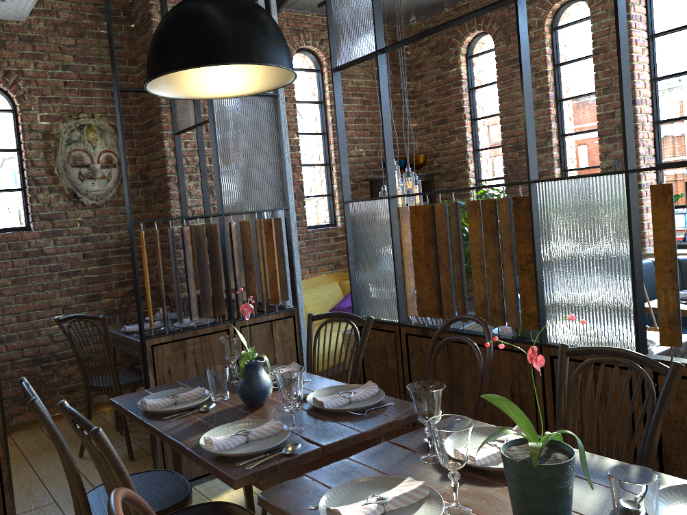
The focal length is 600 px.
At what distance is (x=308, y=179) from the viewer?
5.96 m

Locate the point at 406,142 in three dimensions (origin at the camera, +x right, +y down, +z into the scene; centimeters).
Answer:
(67, -125, 663)

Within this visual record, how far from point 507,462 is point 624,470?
22 cm

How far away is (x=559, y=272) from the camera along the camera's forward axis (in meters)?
2.24

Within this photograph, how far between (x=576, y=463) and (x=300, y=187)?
14.7 feet

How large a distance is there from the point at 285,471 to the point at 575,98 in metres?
4.71

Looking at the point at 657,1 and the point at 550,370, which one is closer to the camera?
the point at 550,370

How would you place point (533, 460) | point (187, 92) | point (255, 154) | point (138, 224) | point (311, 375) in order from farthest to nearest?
point (138, 224)
point (255, 154)
point (311, 375)
point (187, 92)
point (533, 460)

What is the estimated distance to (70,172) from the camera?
14.2 feet

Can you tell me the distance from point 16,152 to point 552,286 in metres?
3.85

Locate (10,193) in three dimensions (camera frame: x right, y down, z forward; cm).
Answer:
(-245, -47, 423)

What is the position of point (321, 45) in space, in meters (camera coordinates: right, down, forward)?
(-0.22, -2.08, 5.88)

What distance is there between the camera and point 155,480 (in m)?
2.21

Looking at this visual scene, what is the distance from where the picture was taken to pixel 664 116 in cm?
505

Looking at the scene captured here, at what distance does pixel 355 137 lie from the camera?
243 inches

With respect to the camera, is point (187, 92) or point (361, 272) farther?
point (361, 272)

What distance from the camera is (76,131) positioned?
435cm

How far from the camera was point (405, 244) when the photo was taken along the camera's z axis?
2779 millimetres

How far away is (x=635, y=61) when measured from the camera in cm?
490

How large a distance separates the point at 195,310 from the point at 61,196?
75.7 inches

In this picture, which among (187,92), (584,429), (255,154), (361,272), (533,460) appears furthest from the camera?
(255,154)

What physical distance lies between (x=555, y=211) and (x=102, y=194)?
348cm

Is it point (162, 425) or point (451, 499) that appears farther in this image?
point (162, 425)
